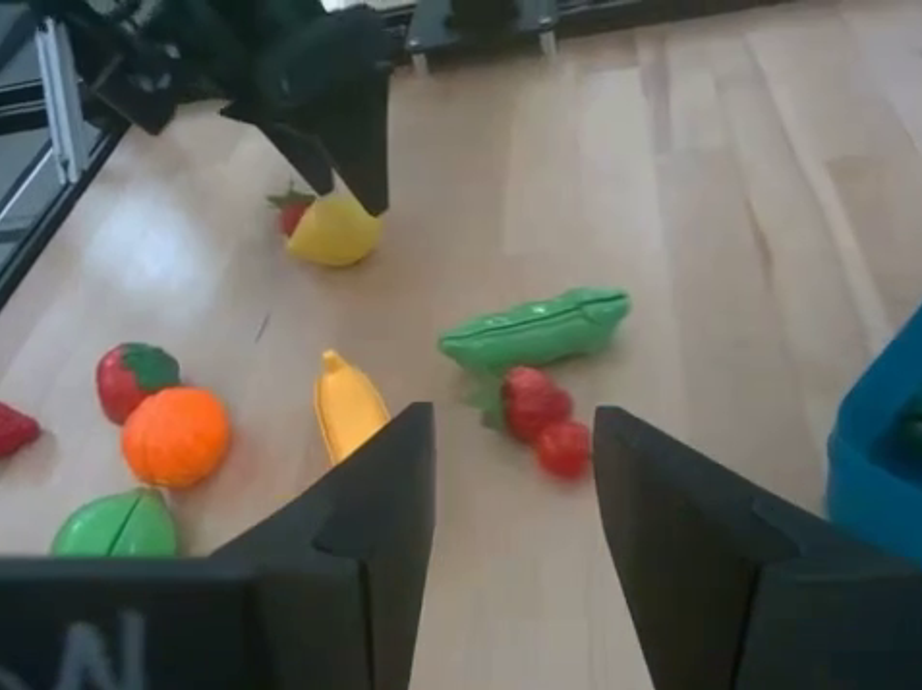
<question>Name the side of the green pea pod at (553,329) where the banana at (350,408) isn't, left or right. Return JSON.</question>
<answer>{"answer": "right"}</answer>
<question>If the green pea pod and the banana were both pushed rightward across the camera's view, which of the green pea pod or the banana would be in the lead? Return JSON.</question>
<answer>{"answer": "the green pea pod"}</answer>
